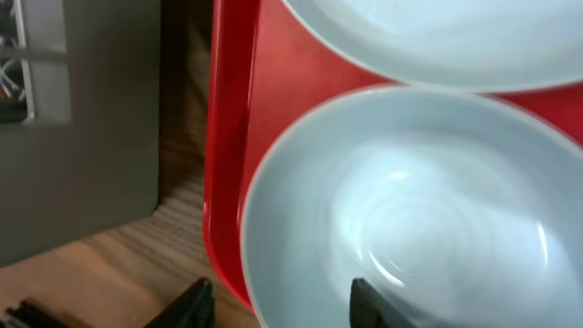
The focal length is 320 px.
In the gripper's own frame, the bowl @ x=423, y=192's up/down displacement from the approach line is 1.0 centimeters up.
Counting only the direction the gripper points, the bowl @ x=423, y=192 is ahead of the jaw tips by 4.5 centimeters.
The bowl @ x=423, y=192 lies to the gripper's right.
